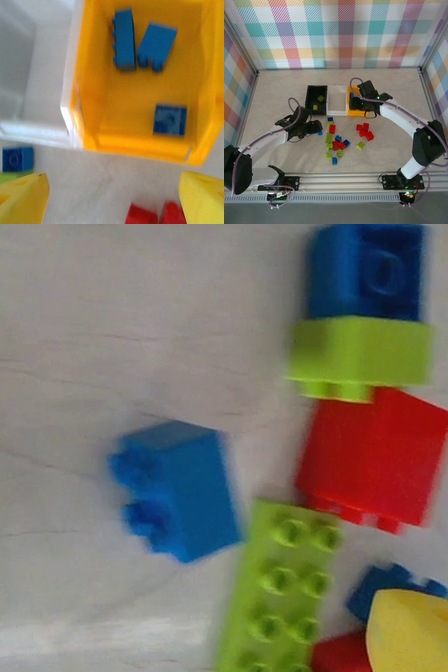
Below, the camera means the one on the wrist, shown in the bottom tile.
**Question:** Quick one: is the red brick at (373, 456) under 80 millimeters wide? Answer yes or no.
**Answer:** Yes

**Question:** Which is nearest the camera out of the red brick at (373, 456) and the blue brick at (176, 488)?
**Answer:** The blue brick

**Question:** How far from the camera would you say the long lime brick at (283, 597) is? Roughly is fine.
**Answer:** Roughly 174 millimeters

